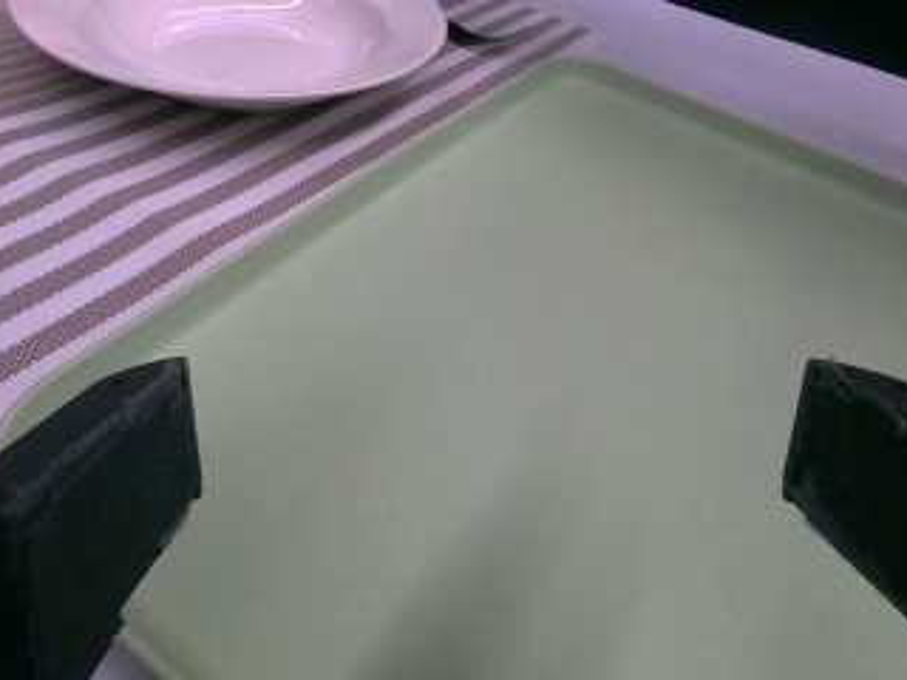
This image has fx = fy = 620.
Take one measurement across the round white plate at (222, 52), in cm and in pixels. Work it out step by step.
Actual size ≈ 16.6 cm
Edge pixels: (52, 55), (432, 55)
Size in pixels = 432 - 52 = 380 px
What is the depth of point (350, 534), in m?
0.17
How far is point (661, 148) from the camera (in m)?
0.34
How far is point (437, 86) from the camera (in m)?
0.36
